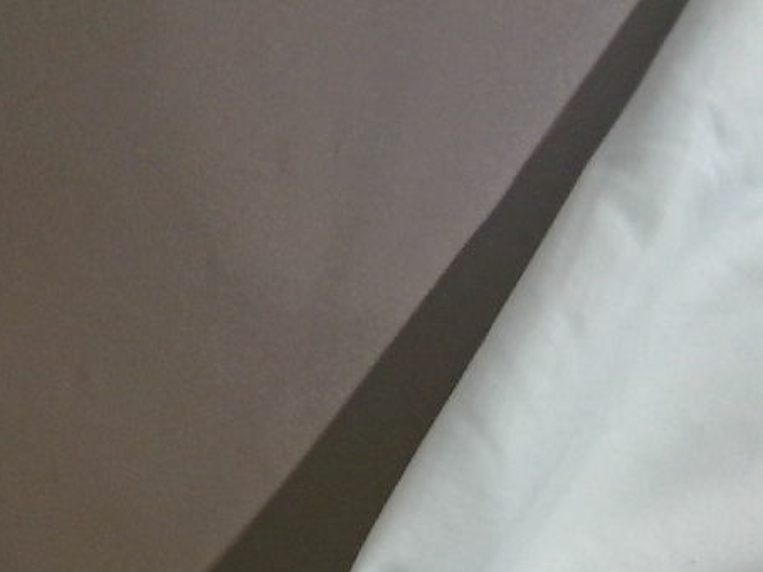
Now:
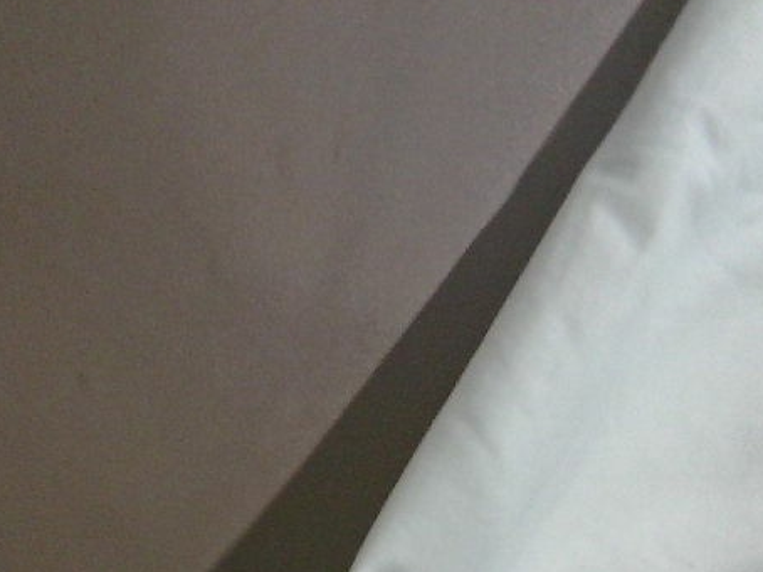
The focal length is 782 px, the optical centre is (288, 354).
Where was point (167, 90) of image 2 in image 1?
[166, 86]
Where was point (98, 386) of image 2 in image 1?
[97, 383]
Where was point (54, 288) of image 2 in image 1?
[53, 285]
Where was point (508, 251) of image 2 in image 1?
[509, 247]
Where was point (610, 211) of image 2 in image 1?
[615, 206]
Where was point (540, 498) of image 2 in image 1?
[541, 495]
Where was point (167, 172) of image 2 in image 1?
[166, 169]
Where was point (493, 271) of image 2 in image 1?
[493, 267]
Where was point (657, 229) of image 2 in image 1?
[659, 224]
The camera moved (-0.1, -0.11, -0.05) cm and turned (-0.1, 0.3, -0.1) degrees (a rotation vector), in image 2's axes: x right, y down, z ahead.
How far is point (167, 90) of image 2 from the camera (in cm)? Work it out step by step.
In image 1: (166, 86)
Lens distortion: small
With the camera's turn undone = (166, 86) rotated by (0.1, -0.3, 0.1) degrees = (162, 84)
Shift in y = 84 − 90 = -6 px, too small to triangulate
Estimated depth ≈ 17.8 cm
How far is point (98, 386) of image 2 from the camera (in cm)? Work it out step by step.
In image 1: (97, 383)
Lens distortion: small
With the camera's turn undone = (97, 383) rotated by (0.1, -0.3, 0.1) degrees = (93, 381)
Shift in x = 93 − 98 = -5 px, too small to triangulate
Estimated depth ≈ 17.8 cm
